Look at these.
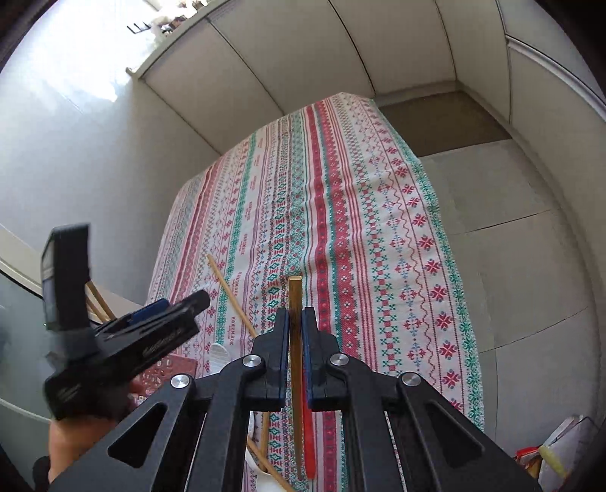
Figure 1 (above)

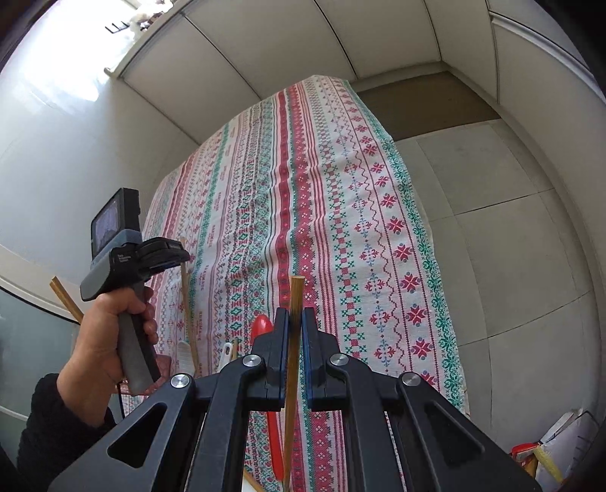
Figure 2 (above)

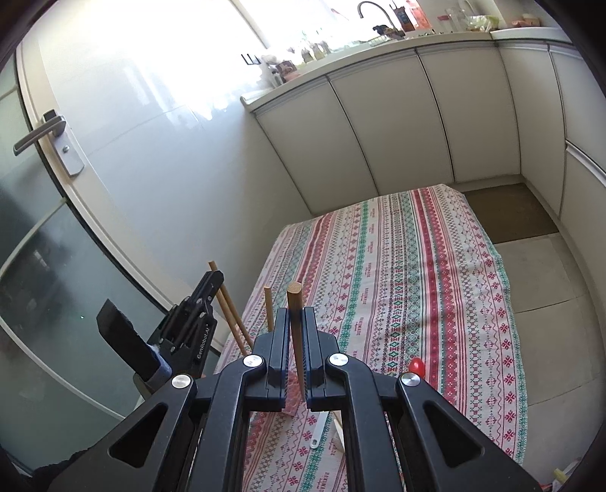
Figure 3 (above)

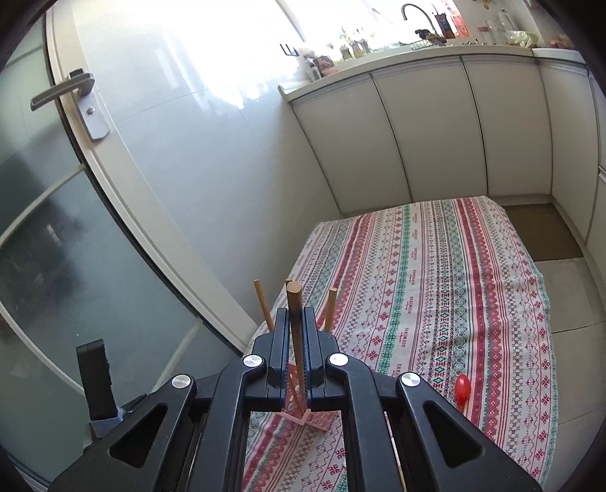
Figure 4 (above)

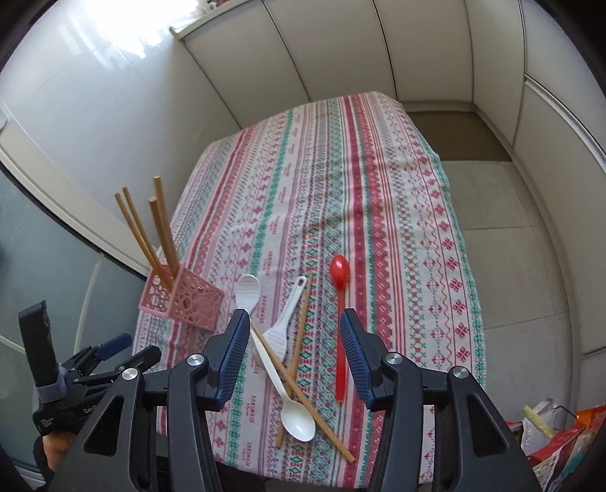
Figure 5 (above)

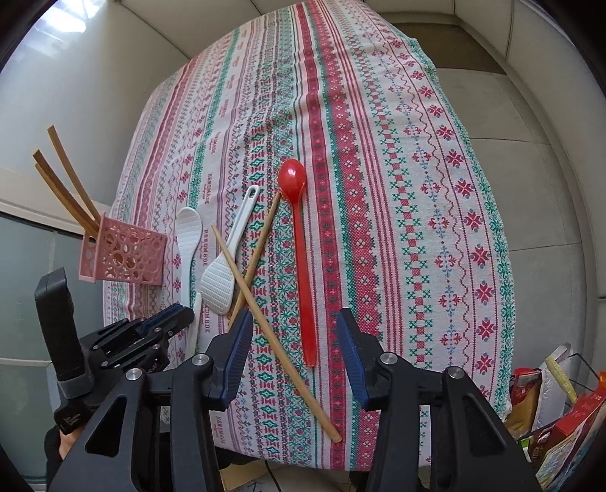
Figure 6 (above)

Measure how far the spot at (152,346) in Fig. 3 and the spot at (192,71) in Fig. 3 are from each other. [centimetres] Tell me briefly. The distance is about 100.0 cm.
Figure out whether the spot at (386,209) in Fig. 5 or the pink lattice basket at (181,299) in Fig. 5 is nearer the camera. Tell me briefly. The pink lattice basket at (181,299) in Fig. 5 is closest.
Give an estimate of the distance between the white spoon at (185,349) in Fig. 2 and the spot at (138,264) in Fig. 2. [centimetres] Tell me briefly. The distance is about 15.3 cm.
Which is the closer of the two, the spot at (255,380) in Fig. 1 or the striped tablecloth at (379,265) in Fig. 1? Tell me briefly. The spot at (255,380) in Fig. 1 is in front.
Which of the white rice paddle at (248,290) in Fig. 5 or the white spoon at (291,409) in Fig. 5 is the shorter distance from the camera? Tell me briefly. The white spoon is closer.
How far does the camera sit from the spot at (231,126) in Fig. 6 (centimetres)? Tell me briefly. 26.3 cm.
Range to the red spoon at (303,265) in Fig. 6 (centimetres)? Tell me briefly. Depth: 19.5 cm.
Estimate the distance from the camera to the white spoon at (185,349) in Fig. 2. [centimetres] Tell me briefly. 28.1 cm, roughly.
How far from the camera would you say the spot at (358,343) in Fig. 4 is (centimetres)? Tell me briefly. Depth: 37.8 cm.
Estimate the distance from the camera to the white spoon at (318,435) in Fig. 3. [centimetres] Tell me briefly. Maybe 27.7 cm.
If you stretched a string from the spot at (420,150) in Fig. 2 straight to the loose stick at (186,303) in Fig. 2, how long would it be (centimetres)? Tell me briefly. ~71.1 cm
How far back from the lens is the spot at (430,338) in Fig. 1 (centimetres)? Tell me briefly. That's 18.3 cm.
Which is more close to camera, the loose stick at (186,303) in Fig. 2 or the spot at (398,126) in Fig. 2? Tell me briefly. Going with the loose stick at (186,303) in Fig. 2.
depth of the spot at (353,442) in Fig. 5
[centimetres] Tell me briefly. I'd say 19.6 cm.
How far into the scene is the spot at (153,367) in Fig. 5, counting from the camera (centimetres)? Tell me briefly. Close to 33.4 cm.
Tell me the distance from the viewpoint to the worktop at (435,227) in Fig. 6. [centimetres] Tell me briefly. Its depth is about 15.8 cm.
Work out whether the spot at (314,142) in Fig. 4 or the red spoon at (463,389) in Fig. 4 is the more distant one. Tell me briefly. I think the spot at (314,142) in Fig. 4.
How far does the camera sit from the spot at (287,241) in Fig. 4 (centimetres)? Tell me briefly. The depth is 85.9 cm.
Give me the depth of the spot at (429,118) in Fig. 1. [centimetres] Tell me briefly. The spot at (429,118) in Fig. 1 sits about 68.7 cm away.
